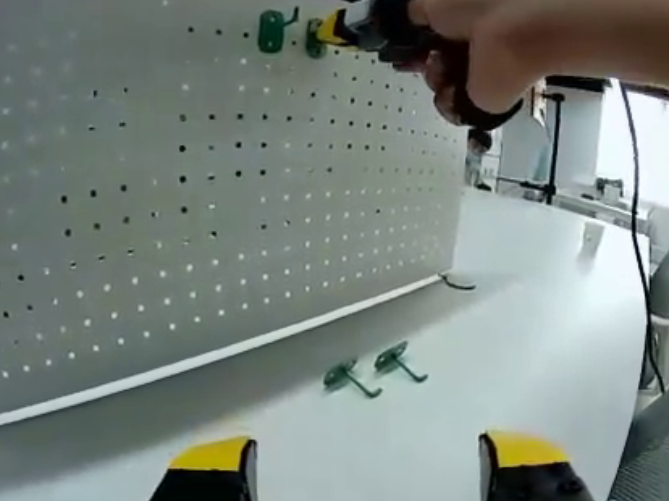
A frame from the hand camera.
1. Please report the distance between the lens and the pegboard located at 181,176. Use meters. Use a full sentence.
The pegboard located at 181,176 has a depth from the camera of 0.261 m.
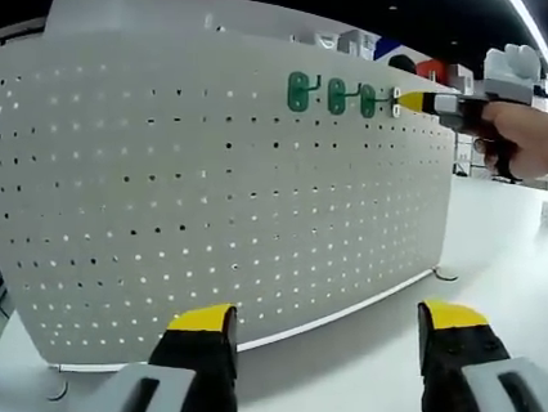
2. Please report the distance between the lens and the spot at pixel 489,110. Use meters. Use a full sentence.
The spot at pixel 489,110 has a depth from the camera of 0.212 m.
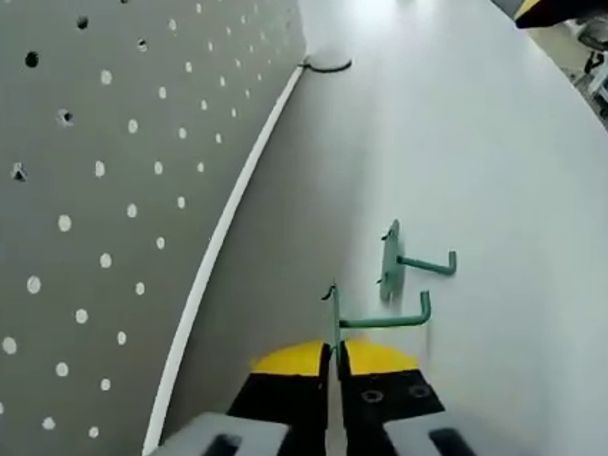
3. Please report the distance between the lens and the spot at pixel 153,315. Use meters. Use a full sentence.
The spot at pixel 153,315 has a depth from the camera of 0.137 m.
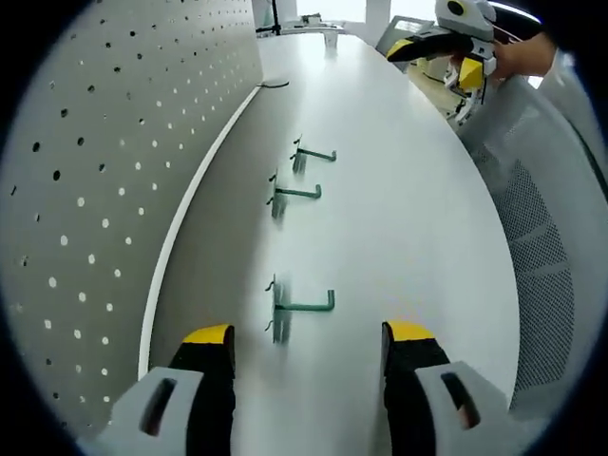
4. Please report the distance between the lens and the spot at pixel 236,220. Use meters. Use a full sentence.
The spot at pixel 236,220 has a depth from the camera of 0.167 m.
